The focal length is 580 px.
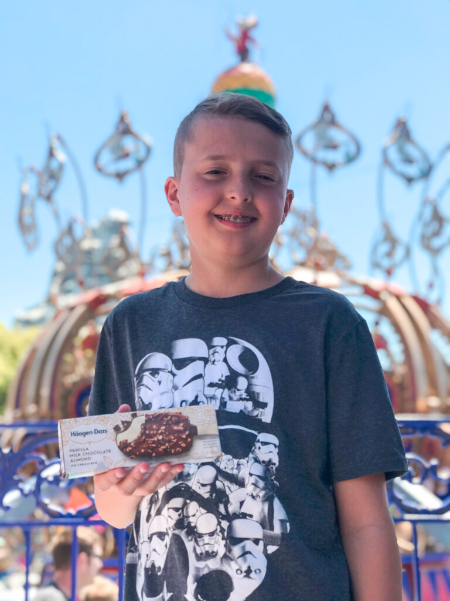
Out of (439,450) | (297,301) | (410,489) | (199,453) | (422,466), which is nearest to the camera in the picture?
(199,453)

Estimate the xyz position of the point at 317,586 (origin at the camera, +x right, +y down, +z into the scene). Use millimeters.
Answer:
(122, 377, 766)

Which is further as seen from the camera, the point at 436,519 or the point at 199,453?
the point at 436,519

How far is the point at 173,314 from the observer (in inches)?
38.1

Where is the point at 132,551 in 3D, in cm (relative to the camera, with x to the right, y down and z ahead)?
(-15, 39, 91)

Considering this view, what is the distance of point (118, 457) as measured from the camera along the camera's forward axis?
2.56 ft

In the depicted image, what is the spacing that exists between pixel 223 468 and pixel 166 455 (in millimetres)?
93

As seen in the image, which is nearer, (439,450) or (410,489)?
(410,489)

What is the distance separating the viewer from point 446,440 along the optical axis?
6.84 ft

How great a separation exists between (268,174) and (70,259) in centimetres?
494

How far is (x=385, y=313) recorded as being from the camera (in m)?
5.74

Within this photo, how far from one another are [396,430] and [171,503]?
0.34 metres

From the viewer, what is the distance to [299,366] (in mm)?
877

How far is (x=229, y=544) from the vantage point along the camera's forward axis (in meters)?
0.78

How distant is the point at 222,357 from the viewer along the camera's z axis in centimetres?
89

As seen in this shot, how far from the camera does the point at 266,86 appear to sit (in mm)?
5797

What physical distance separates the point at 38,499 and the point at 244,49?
5.53 m

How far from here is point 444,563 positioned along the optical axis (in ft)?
13.8

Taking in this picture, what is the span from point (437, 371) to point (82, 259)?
362 cm

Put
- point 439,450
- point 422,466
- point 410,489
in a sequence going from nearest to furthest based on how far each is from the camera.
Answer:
point 422,466 < point 410,489 < point 439,450

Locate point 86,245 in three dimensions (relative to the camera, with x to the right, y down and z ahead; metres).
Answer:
(-1.42, -0.57, 5.93)

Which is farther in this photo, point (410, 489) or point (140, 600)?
point (410, 489)

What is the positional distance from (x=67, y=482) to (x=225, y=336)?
1.73 metres
